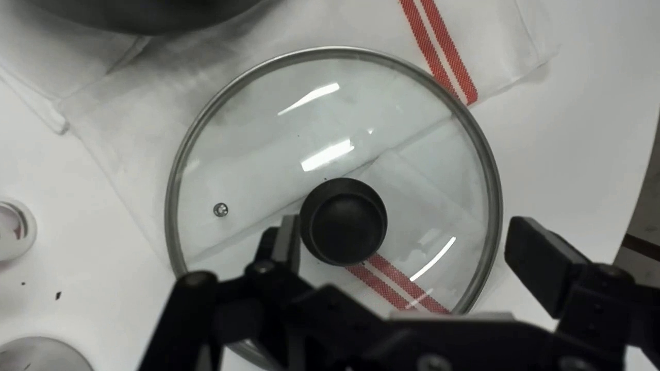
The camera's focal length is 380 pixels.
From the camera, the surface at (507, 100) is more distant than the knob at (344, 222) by 81 millimeters.
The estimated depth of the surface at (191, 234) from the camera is 288 millimeters.
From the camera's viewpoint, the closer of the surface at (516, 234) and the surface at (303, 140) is the surface at (516, 234).
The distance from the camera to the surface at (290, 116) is 289 millimeters.
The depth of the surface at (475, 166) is 306 millimeters.
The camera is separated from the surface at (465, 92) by 302 millimeters.
